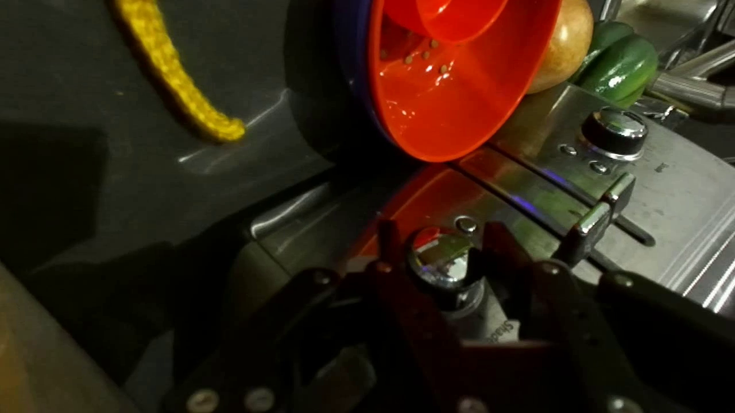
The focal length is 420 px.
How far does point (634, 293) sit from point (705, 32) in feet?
2.903

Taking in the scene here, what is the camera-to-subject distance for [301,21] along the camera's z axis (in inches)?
7.04

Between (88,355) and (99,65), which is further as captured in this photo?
(88,355)

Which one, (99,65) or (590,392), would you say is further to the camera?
(99,65)

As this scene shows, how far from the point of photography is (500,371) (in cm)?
8.8

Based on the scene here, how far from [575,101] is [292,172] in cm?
19.6

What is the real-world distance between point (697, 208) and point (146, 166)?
0.267 metres

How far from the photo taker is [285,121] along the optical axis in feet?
0.656

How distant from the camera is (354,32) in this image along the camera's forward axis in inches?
6.16

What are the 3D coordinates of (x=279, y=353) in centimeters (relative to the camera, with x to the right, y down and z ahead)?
(-1.9, 3.2, 9.2)

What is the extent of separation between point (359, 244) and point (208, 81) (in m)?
0.088

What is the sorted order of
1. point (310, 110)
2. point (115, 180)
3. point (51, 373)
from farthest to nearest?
point (310, 110) > point (115, 180) > point (51, 373)

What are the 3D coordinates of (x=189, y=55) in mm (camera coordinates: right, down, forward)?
(-66, -56, 155)

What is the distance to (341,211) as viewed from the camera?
0.187 meters

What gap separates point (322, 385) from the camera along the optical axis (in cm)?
13.9

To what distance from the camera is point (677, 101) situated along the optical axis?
59.6cm

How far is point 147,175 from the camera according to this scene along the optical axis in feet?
0.551

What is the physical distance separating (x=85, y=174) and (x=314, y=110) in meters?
0.100

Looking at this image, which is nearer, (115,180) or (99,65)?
(99,65)

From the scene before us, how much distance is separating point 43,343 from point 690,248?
27.1 cm

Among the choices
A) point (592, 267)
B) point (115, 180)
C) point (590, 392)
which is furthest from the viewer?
point (592, 267)

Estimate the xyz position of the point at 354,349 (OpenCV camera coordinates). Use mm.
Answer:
(-5, 48, 140)

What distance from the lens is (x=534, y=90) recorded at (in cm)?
27.1
